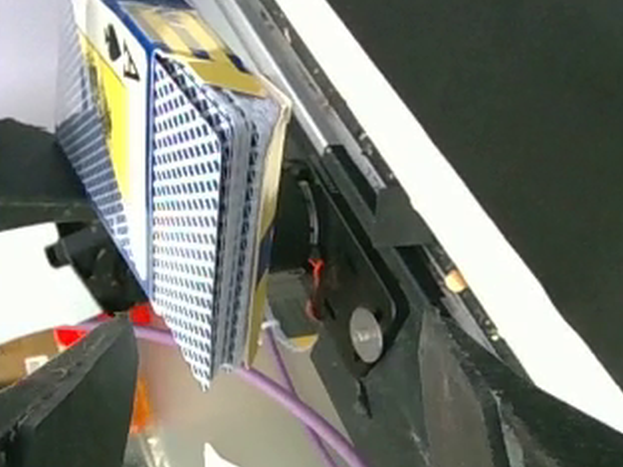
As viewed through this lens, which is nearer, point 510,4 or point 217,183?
point 217,183

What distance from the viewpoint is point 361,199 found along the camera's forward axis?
43.1 centimetres

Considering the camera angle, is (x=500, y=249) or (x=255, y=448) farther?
(x=255, y=448)

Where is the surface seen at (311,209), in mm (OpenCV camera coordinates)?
(0, -14, 447)

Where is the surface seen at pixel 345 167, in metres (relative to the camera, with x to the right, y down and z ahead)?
(0.019, -0.037, 0.443)

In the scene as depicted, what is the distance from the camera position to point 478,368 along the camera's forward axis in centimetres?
11.4

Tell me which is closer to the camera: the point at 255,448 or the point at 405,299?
the point at 405,299

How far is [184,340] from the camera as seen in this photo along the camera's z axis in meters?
0.175

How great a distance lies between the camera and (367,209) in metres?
0.428

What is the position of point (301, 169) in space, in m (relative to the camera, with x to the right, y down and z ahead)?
(-0.006, -0.037, 0.458)

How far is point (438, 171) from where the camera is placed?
0.364 m

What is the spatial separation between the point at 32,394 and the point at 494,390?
6.2cm

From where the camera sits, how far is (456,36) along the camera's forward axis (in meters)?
0.339

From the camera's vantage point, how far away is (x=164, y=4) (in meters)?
0.187

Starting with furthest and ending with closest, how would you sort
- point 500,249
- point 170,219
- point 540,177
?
point 500,249
point 540,177
point 170,219

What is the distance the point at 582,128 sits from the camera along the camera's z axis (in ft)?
0.939

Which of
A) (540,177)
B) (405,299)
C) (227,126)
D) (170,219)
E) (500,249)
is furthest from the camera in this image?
(405,299)

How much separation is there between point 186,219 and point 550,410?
0.088 meters

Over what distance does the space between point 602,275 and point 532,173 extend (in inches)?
1.97

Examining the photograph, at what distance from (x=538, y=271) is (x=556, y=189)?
0.117 ft

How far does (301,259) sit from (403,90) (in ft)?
0.410

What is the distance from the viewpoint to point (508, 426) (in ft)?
0.302

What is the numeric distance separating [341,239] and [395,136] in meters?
0.074
